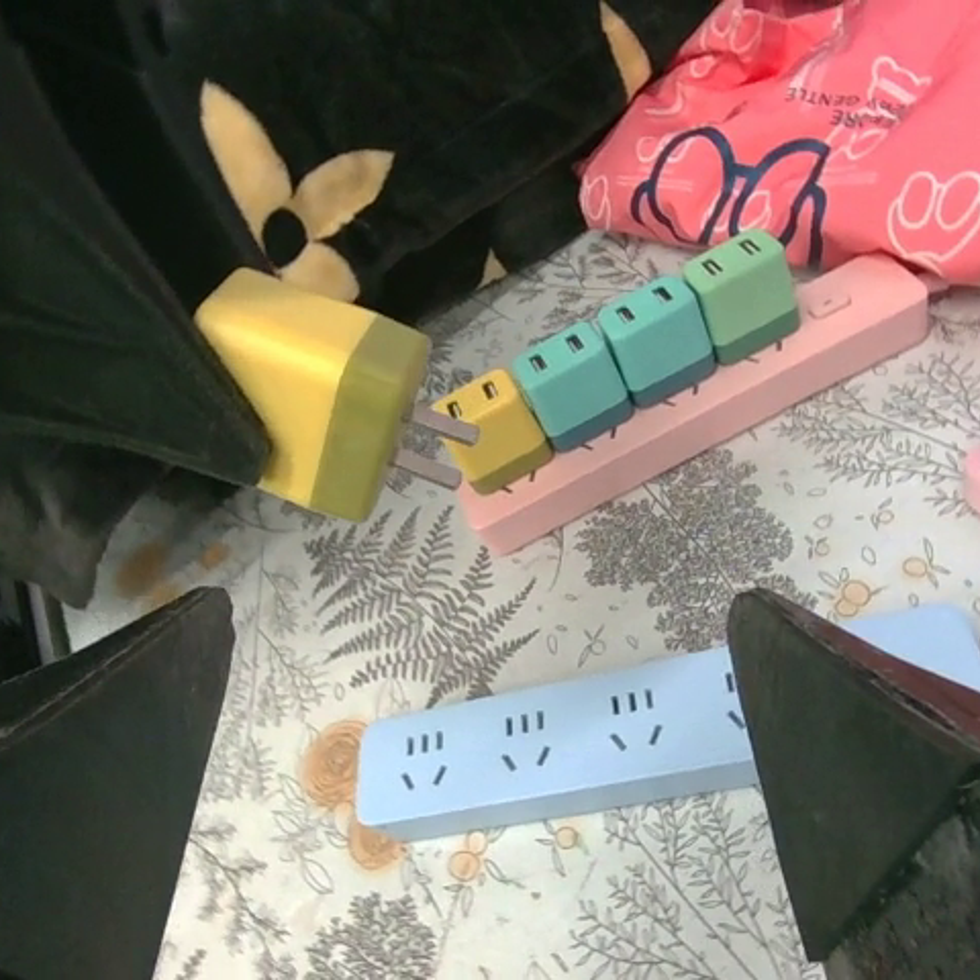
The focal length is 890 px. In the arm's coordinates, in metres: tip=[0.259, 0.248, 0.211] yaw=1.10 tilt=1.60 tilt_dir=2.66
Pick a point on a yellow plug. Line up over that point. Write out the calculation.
Yellow plug: pixel (327, 362)
Spot straight below the gripper: (729, 935)
Error right in the picture ≈ -0.022 m
Error up in the picture ≈ 0.047 m
Picture right, in the arm's axes = (cos(yaw), sin(yaw)) = (cos(1.10), sin(1.10)) = (0.454, 0.891)
Picture up, in the arm's axes = (-sin(yaw), cos(yaw)) = (-0.891, 0.454)
Move = error right · picture right + error up · picture up = -0.022 · (0.454, 0.891) + 0.047 · (-0.891, 0.454) = (-0.052, 0.002) m
Goal = tip + move = (0.259, 0.248) + (-0.052, 0.002) = (0.207, 0.250) m
Length of the move = √((-0.052)² + 0.002²) = 0.052 m
Lined up to begin with (within 0.02 m)? 0.052 ≥ 0.02, so no
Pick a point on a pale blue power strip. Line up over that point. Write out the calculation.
Pale blue power strip: pixel (629, 736)
Spot straight below the gripper: (729, 935)
Error right in the picture ≈ -0.019 m
Error up in the picture ≈ 0.061 m
Picture right, in the arm's axes = (cos(yaw), sin(yaw)) = (cos(1.10), sin(1.10)) = (0.454, 0.891)
Picture up, in the arm's axes = (-sin(yaw), cos(yaw)) = (-0.891, 0.454)
Move = error right · picture right + error up · picture up = -0.019 · (0.454, 0.891) + 0.061 · (-0.891, 0.454) = (-0.063, 0.011) m
Goal = tip + move = (0.259, 0.248) + (-0.063, 0.011) = (0.196, 0.259) m
Length of the move = √((-0.063)² + 0.011²) = 0.064 m
Lined up to begin with (within 0.02 m)? 0.064 ≥ 0.02, so no
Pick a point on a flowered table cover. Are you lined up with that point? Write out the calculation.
Flowered table cover: pixel (395, 623)
Spot straight below the gripper: (729, 935)
Error right in the picture ≈ -0.132 m
Error up in the picture ≈ 0.154 m
Picture right, in the arm's axes = (cos(yaw), sin(yaw)) = (cos(1.10), sin(1.10)) = (0.454, 0.891)
Picture up, in the arm's axes = (-sin(yaw), cos(yaw)) = (-0.891, 0.454)
Move = error right · picture right + error up · picture up = -0.132 · (0.454, 0.891) + 0.154 · (-0.891, 0.454) = (-0.197, -0.048) m
Goal = tip + move = (0.259, 0.248) + (-0.197, -0.048) = (0.062, 0.200) m
Length of the move = √((-0.197)² + (-0.048)²) = 0.203 m
Lined up (within 0.02 m)? 0.203 ≥ 0.02, so no
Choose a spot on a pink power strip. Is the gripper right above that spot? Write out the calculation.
Pink power strip: pixel (862, 301)
Spot straight below the gripper: (729, 935)
Error right in the picture ≈ 0.112 m
Error up in the picture ≈ 0.243 m
Picture right, in the arm's axes = (cos(yaw), sin(yaw)) = (cos(1.10), sin(1.10)) = (0.454, 0.891)
Picture up, in the arm's axes = (-sin(yaw), cos(yaw)) = (-0.891, 0.454)
Move = error right · picture right + error up · picture up = 0.112 · (0.454, 0.891) + 0.243 · (-0.891, 0.454) = (-0.166, 0.210) m
Goal = tip + move = (0.259, 0.248) + (-0.166, 0.210) = (0.093, 0.458) m
Length of the move = √((-0.166)² + 0.210²) = 0.268 m
Lined up (within 0.02 m)? 0.268 ≥ 0.02, so no
